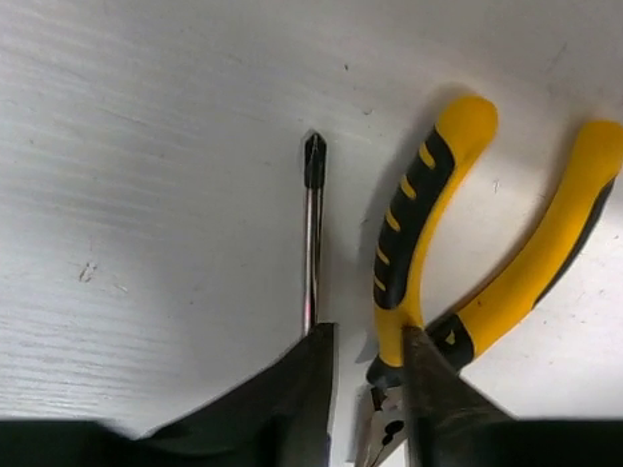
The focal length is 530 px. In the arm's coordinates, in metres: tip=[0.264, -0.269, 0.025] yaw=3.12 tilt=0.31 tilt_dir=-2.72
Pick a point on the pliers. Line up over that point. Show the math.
Pliers: at (468, 328)
Going straight down, the gripper lands at: (357, 306)
Offset right in the image ≈ 0.033 m
Offset up in the image ≈ -0.009 m
Image right, in the arm's axes = (cos(yaw), sin(yaw)) = (cos(3.12), sin(3.12)) = (-1.000, 0.022)
Image up, in the arm's axes = (-sin(yaw), cos(yaw)) = (-0.022, -1.000)
Move = offset right * image right + offset up * image up = 0.033 * (-1.000, 0.022) + (-0.009) * (-0.022, -1.000) = (-0.033, 0.010) m
Target = tip + move = (0.264, -0.269) + (-0.033, 0.010) = (0.231, -0.259) m
Distance to move = sqrt((-0.033)^2 + 0.010^2) = 0.034 m
Lined up before moving (within 0.02 m)? 0.034 >= 0.02, so no
